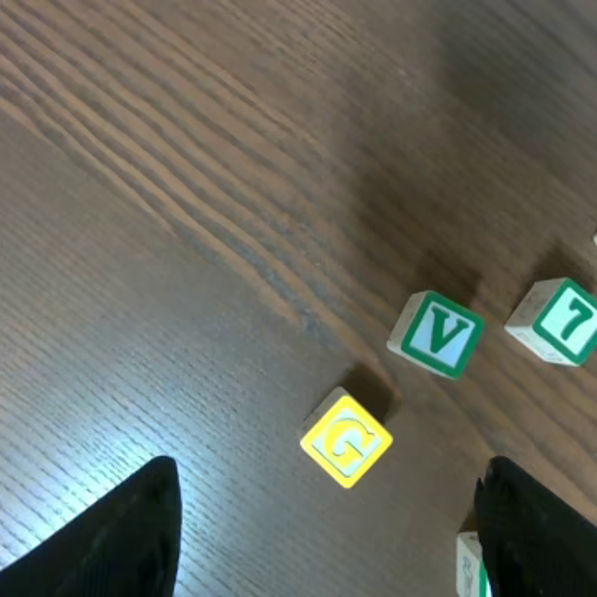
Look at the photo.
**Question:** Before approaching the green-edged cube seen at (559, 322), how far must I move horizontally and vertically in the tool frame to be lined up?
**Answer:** right 0.106 m and down 0.044 m

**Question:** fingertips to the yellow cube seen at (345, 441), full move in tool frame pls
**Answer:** right 0.009 m, down 0.085 m and forward 0.111 m

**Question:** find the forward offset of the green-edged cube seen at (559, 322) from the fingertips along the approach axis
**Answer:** around 0.143 m

